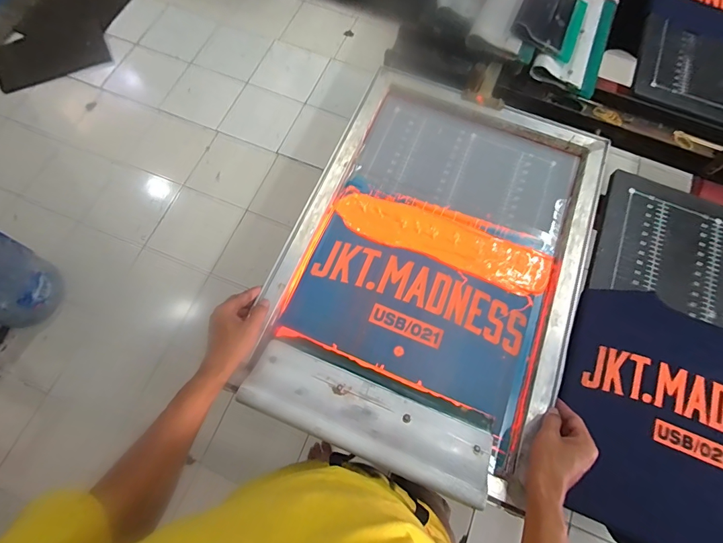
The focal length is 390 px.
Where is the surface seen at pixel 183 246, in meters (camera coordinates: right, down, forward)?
(-0.686, -0.097, 1.495)

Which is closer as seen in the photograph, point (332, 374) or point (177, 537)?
point (177, 537)

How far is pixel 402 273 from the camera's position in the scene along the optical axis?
2.117ft

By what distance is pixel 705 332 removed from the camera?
2.062 ft

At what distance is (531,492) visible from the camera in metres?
0.481

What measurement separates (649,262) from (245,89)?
1.687m

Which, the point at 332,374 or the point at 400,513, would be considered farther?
the point at 332,374

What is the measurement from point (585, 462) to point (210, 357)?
49.0cm

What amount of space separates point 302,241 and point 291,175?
108.2 centimetres

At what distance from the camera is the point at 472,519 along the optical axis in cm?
119.4

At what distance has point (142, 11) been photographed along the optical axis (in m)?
1.862

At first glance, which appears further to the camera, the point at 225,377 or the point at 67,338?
the point at 67,338

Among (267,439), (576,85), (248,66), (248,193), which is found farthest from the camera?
(248,66)

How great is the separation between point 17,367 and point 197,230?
2.430ft

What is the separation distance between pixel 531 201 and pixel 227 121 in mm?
1444

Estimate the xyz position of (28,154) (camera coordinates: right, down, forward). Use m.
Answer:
(-1.332, -0.466, 1.549)

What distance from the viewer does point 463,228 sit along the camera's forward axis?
0.675 metres

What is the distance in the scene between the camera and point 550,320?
1.959 ft

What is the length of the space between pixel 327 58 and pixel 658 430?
185.5 cm

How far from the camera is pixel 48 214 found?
4.967 feet

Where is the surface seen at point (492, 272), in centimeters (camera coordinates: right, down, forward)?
(21.7, 0.2, 64.2)

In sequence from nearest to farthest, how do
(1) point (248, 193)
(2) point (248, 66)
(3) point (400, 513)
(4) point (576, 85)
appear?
1. (3) point (400, 513)
2. (4) point (576, 85)
3. (1) point (248, 193)
4. (2) point (248, 66)

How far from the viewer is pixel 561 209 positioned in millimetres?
690
